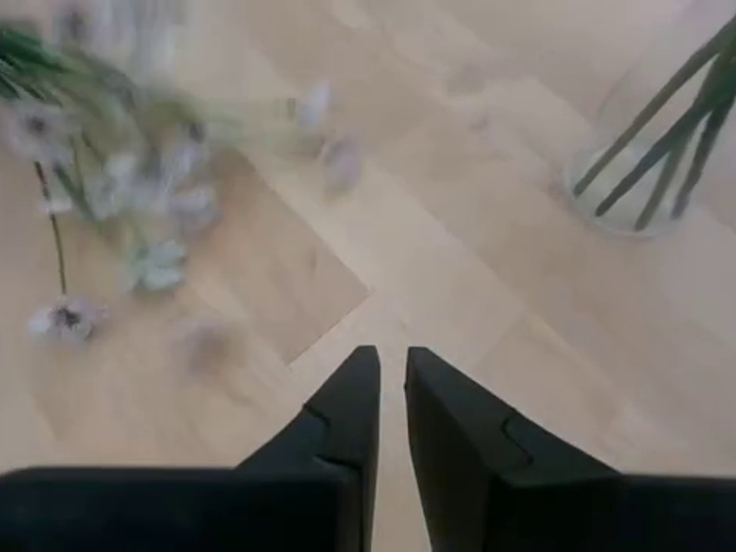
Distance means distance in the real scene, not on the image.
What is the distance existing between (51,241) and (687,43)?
33.9cm

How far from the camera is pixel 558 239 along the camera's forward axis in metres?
0.226

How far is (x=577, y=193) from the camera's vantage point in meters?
0.234

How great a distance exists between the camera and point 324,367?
20.7 centimetres

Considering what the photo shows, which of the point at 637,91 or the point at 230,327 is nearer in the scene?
the point at 230,327

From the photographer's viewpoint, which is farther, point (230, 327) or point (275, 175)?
point (275, 175)

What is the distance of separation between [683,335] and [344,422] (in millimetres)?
194

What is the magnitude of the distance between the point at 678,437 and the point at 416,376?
15.9cm

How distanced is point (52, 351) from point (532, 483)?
0.223m

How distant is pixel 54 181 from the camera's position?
24.3cm

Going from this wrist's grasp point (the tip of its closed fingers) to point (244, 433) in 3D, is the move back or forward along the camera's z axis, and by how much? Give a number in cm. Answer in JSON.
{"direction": "forward", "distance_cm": 8.9}

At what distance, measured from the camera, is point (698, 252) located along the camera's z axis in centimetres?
22.2

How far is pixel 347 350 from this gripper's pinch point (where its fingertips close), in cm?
10.3

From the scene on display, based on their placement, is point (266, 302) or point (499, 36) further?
point (499, 36)

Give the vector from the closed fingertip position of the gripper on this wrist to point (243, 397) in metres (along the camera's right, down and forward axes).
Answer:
(-0.058, 0.032, 0.094)

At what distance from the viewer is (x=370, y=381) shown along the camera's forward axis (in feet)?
0.278

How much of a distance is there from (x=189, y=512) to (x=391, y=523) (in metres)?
0.170

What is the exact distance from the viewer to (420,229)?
0.230 meters

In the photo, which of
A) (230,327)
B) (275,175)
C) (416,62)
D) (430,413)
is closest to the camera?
(430,413)

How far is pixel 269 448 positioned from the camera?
0.062m

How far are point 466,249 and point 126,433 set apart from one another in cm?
16.5

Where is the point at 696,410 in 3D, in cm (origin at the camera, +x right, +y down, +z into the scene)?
(12.9, 5.3, 19.8)

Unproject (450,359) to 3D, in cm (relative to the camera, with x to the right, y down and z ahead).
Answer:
(3.4, 3.5, 20.8)

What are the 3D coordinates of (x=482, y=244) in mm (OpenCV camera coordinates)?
(51, -14, 226)

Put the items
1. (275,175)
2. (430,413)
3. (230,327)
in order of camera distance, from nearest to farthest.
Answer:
(430,413)
(230,327)
(275,175)

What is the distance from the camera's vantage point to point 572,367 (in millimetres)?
205

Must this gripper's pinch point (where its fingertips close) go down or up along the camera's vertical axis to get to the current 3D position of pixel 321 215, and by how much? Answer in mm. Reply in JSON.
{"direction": "up", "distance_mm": 47}
